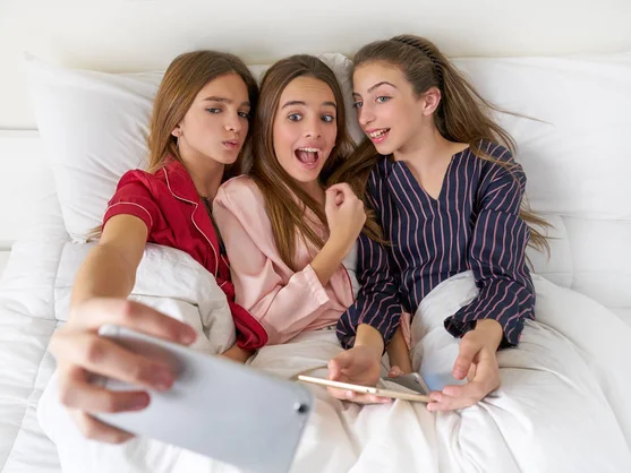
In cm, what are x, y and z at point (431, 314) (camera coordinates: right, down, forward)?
(23, 16, 125)

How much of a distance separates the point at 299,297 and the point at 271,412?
0.63 m

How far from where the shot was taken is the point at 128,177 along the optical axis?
1.18m

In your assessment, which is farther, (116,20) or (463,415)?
(116,20)

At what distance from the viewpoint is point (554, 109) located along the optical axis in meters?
1.44

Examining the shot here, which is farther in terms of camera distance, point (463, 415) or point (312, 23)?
point (312, 23)

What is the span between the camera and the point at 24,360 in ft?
3.79

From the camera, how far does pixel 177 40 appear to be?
4.81 ft

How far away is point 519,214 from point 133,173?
81 centimetres

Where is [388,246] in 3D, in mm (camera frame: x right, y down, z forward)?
(161, 21, 1376)

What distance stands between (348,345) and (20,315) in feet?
2.16

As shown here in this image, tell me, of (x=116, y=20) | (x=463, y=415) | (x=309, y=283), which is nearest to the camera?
(x=463, y=415)

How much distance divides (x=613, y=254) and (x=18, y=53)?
1485 millimetres

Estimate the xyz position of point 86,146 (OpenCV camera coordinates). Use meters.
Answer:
(-0.50, -0.20, 1.35)

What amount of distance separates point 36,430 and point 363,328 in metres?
0.61

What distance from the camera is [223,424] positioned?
0.60 m

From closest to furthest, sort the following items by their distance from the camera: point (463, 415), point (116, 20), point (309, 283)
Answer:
point (463, 415)
point (309, 283)
point (116, 20)

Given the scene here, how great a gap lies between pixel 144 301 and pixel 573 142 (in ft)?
3.36

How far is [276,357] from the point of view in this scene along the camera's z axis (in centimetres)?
114

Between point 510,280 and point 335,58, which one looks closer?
point 510,280

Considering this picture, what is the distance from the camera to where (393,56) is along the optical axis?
4.32ft

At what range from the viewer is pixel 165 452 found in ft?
2.96

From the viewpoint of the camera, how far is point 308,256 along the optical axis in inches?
51.1
